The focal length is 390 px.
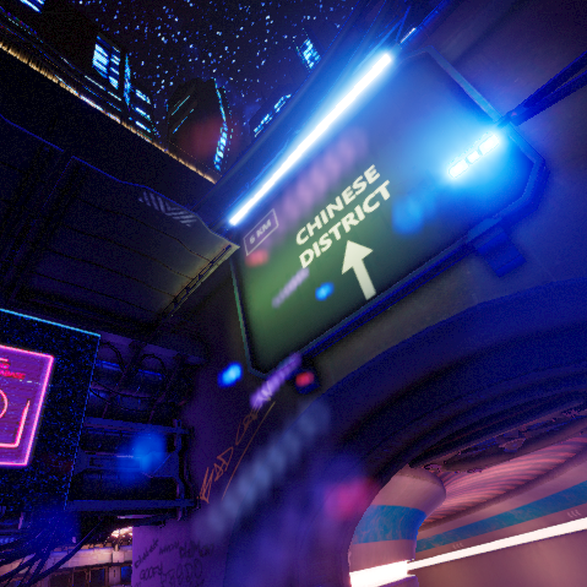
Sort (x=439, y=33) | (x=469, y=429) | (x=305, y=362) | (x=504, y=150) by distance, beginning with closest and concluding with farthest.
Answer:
(x=504, y=150) → (x=305, y=362) → (x=439, y=33) → (x=469, y=429)

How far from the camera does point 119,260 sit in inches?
386

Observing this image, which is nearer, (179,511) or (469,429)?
(179,511)

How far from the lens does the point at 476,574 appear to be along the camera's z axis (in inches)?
1519

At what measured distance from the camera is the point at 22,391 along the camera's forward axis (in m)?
8.74

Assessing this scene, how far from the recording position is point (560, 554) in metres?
30.6

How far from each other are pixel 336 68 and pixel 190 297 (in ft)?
106

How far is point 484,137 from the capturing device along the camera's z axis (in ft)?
18.6

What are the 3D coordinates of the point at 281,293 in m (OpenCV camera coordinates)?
(-0.34, 0.03, 10.67)

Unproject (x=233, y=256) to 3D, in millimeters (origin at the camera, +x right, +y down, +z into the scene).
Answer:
(-1976, -1158, 12922)

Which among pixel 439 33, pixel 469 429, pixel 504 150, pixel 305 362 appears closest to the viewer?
pixel 504 150

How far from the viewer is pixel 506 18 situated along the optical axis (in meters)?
9.48

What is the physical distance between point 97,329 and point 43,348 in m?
1.56

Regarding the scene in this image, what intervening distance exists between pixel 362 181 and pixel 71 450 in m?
9.63

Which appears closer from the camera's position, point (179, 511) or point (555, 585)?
point (179, 511)

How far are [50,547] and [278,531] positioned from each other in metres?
5.82

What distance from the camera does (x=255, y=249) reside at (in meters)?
12.3

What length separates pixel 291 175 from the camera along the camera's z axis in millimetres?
12003

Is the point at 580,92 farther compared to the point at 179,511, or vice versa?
the point at 179,511

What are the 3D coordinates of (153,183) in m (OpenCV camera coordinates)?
(-25.14, -19.50, 71.73)

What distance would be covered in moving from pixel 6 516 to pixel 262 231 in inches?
386

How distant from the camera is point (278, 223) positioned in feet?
38.9

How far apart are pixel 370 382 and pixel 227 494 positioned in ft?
16.6
